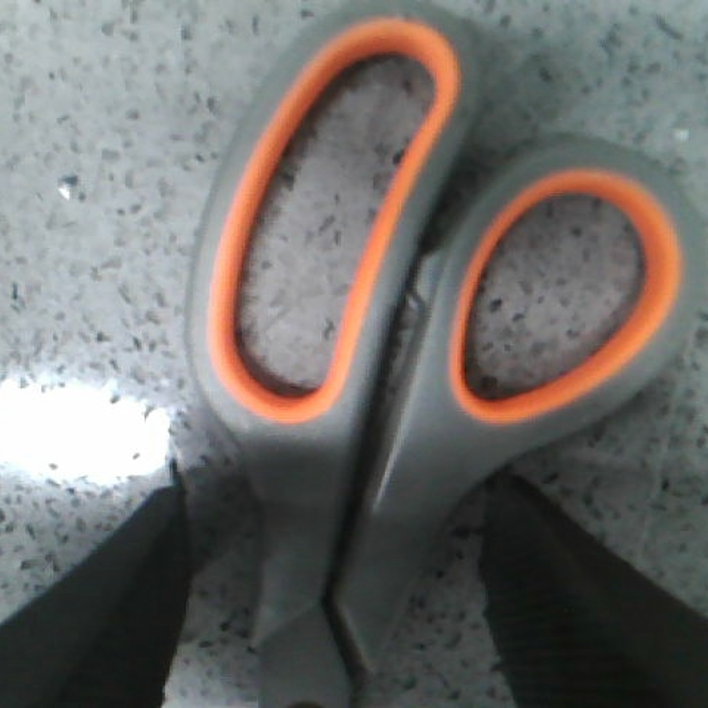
- tool tip to the scissors near column 329, row 608: 0.014 m
